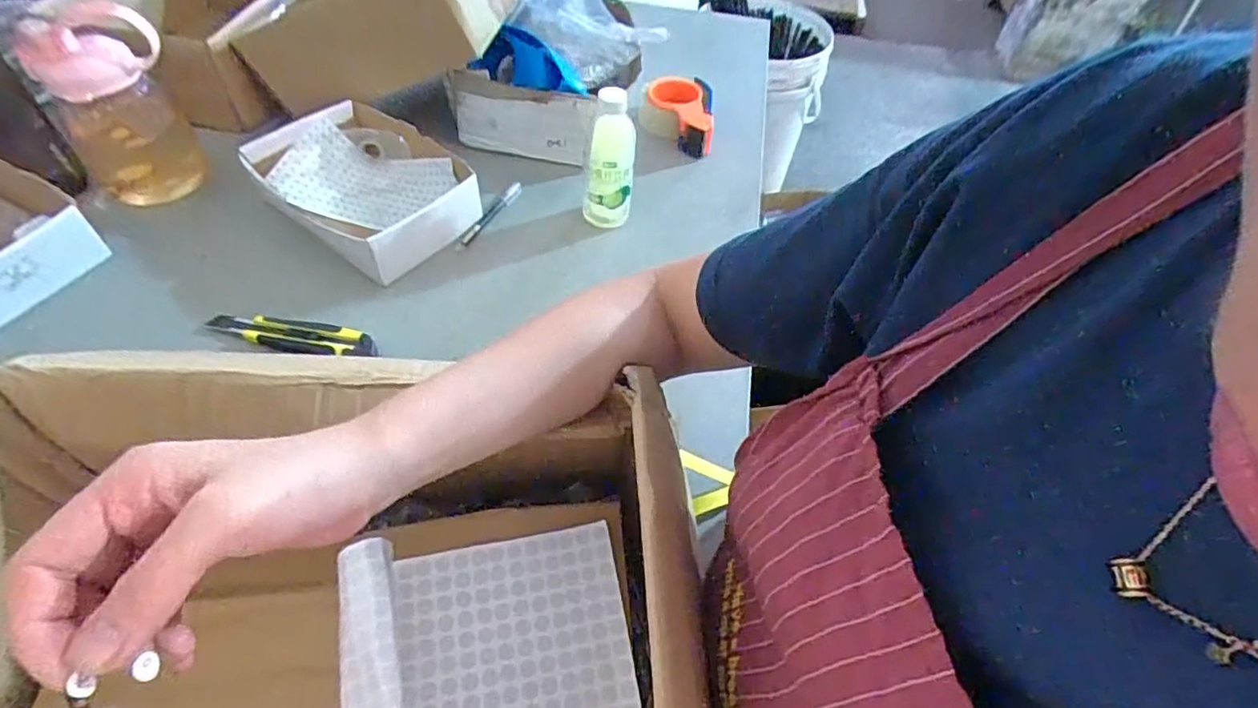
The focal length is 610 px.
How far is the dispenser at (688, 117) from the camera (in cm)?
90.6
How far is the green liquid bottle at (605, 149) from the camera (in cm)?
71.6
